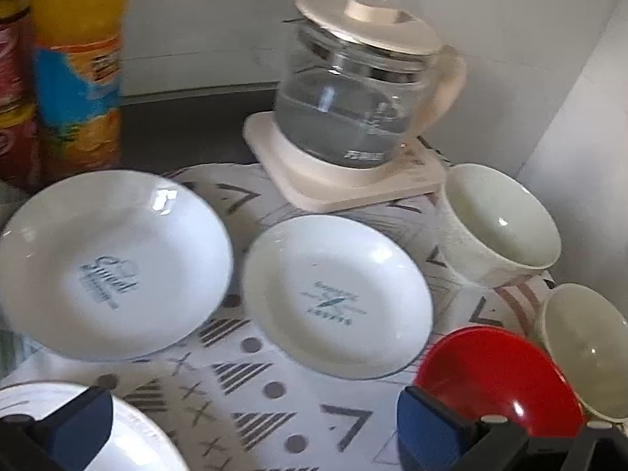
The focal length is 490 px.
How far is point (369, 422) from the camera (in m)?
0.365
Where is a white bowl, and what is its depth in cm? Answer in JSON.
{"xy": [500, 231], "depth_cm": 50.4}
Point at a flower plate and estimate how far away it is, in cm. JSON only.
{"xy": [144, 468], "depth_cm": 29.8}
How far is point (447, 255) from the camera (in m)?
0.468
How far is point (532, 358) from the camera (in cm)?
34.3
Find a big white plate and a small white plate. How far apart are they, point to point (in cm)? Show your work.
Big white plate: pixel (110, 265), depth ~ 40.8 cm
Small white plate: pixel (337, 294), depth ~ 43.3 cm
Offset in the image plane ~ 20.0 cm
Depth offset = 43.3 - 40.8 = 2.5 cm
Distance = sqrt(offset in the image plane**2 + depth offset**2) = sqrt(20.0**2 + 2.5**2) = 20.2 cm
